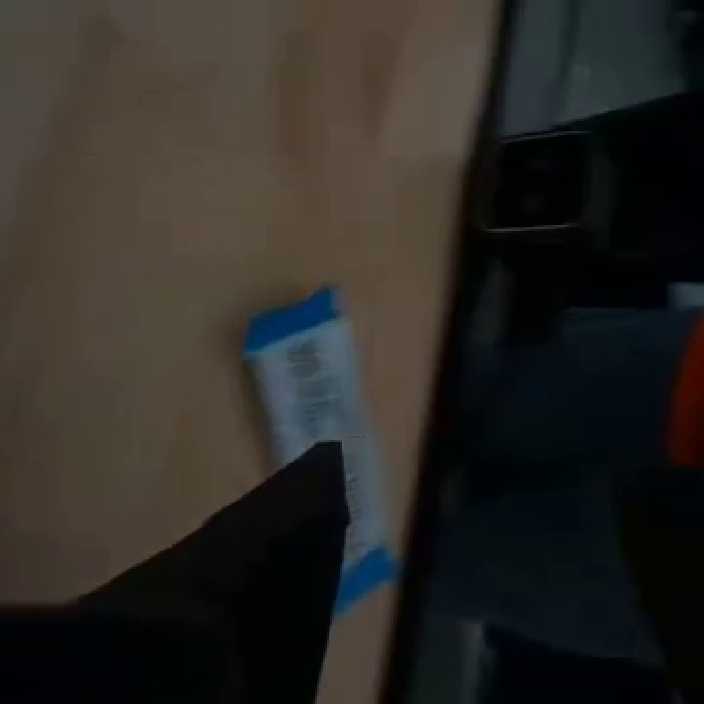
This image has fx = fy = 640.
range to the pale blue-and-white wrapper at (298, 345) from gripper tips	100 millimetres.
